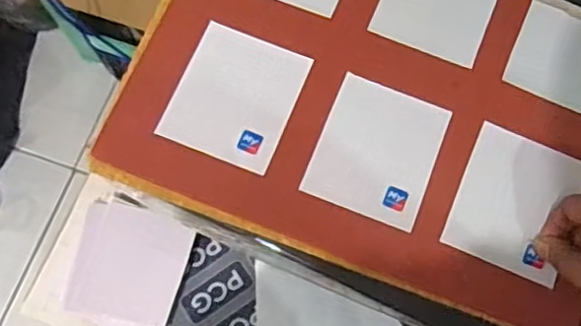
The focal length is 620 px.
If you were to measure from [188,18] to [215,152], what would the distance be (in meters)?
0.114

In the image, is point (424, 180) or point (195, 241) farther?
point (195, 241)

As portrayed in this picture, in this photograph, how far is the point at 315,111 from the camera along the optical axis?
48.5cm

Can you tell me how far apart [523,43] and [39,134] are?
3.525 feet

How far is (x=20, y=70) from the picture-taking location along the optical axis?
51.61 inches

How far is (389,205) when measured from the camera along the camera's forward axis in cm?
46.5

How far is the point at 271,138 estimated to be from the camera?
1.586 feet

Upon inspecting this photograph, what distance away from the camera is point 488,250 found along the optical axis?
452 millimetres

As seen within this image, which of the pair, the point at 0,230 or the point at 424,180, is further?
the point at 0,230

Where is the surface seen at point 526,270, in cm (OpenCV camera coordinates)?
(17.4, 8.0, 44.6)

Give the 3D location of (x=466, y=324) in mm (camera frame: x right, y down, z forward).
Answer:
(132, 121, 459)

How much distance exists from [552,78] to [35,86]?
1112 mm

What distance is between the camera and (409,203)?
46.3cm

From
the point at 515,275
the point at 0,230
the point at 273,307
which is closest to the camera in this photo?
the point at 515,275

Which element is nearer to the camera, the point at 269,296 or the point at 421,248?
the point at 421,248

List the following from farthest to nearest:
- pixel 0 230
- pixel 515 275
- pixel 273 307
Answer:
1. pixel 0 230
2. pixel 273 307
3. pixel 515 275

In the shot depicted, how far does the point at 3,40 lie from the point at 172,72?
935 millimetres

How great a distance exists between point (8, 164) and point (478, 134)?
3.588 feet

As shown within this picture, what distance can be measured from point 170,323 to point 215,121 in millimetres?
216

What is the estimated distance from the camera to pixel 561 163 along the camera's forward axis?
456 mm

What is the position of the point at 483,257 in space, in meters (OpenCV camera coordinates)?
(0.144, 0.071, 0.452)

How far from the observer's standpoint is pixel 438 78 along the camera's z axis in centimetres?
48.3

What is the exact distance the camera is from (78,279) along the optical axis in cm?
61.6
